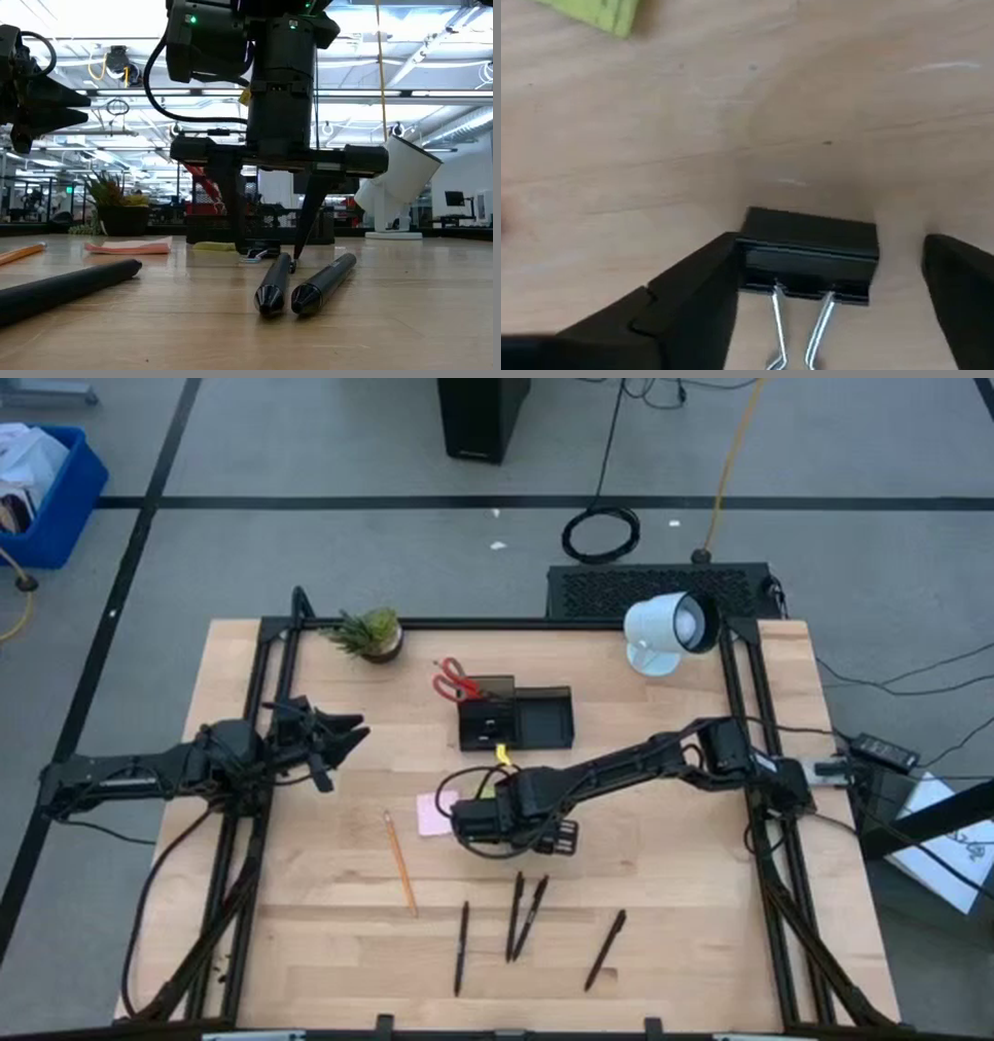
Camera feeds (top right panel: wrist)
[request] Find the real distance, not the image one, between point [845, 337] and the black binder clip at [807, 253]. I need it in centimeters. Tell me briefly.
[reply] distance from point [845, 337] to the black binder clip at [807, 253] is roughly 3.0 cm
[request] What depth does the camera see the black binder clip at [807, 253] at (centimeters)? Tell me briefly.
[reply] The z-distance from the camera to the black binder clip at [807, 253] is 9.2 cm.
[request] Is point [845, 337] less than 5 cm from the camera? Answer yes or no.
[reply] No
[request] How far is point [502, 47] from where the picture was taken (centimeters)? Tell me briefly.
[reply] The distance between the lens and point [502, 47] is 9.8 cm.
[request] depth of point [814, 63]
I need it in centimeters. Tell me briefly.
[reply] In this image, the depth of point [814, 63] is roughly 8.7 cm.
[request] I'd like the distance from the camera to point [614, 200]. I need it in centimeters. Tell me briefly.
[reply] In this image, the depth of point [614, 200] is roughly 10.6 cm.
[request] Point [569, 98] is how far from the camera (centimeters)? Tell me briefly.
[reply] The z-distance from the camera to point [569, 98] is 10.0 cm.
